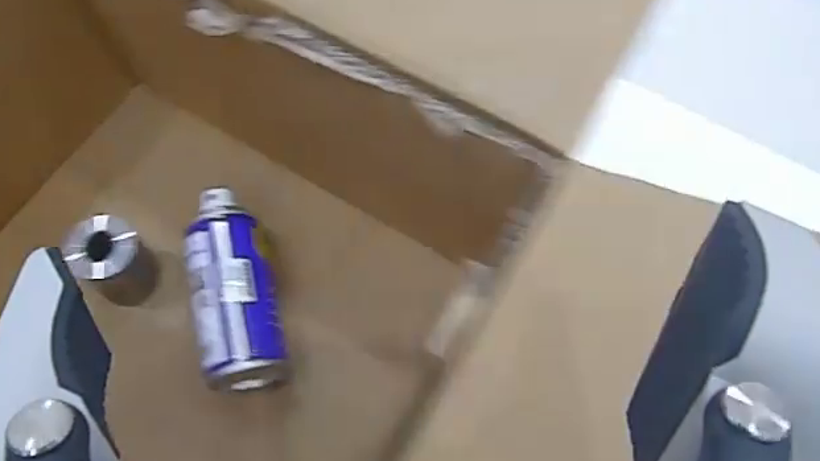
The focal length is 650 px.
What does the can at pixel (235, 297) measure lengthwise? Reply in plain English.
Approximately 0.114 metres.
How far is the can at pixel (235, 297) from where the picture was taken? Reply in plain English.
It's 0.343 metres away.
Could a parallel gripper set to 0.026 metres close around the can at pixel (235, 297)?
No.
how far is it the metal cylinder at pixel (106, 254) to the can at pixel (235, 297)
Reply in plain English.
Roughly 0.084 metres in a straight line.
